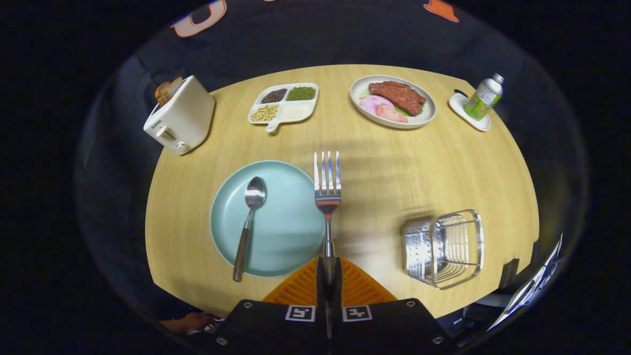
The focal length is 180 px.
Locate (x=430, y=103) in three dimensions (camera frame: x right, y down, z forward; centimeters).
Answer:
(26.3, -20.6, 31.2)

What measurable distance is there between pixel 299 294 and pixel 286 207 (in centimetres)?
20.1

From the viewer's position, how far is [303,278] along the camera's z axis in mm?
99

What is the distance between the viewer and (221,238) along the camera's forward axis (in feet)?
0.838

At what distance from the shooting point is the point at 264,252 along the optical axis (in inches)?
9.77

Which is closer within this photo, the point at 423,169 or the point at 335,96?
the point at 423,169

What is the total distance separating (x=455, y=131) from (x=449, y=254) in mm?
301

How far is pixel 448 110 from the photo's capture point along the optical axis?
320mm

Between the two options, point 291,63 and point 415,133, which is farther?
point 291,63

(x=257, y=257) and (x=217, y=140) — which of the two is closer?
(x=257, y=257)

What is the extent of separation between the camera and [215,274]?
0.816ft

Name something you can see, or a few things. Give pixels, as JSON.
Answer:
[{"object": "bottle", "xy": [483, 97]}, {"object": "fork", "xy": [326, 190]}, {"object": "toaster", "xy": [179, 116]}]

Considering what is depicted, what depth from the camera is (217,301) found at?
0.733ft

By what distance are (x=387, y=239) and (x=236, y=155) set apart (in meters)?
0.344

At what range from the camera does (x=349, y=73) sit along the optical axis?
42.7 centimetres

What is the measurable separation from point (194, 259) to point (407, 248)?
0.408 metres

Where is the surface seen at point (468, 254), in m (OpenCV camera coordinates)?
(0.269, 0.152, 0.189)

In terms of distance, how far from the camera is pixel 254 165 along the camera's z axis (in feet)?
0.958
